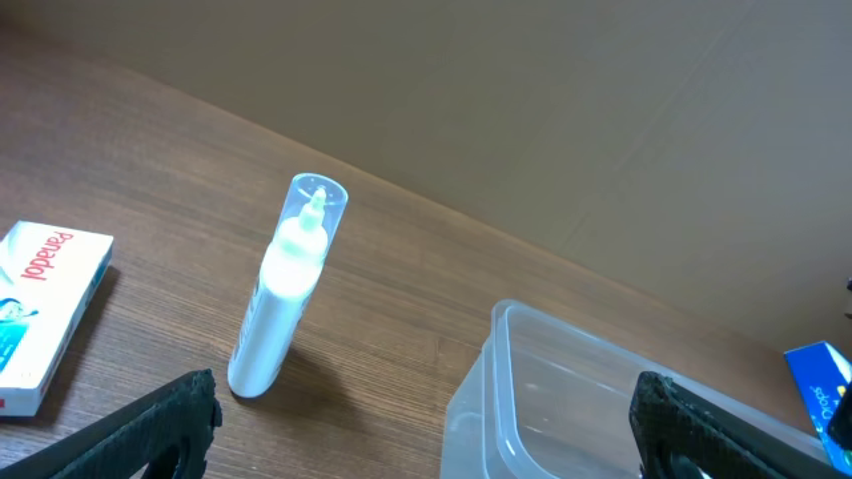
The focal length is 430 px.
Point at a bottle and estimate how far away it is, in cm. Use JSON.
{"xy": [314, 204], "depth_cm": 22.1}
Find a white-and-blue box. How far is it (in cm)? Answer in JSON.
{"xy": [820, 367], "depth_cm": 27.9}
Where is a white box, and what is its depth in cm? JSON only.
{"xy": [55, 258], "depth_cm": 24.8}
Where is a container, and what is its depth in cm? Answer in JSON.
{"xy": [537, 426], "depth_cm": 33.2}
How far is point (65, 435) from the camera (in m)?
0.20
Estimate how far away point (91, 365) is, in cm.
23.5
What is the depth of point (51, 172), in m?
0.34
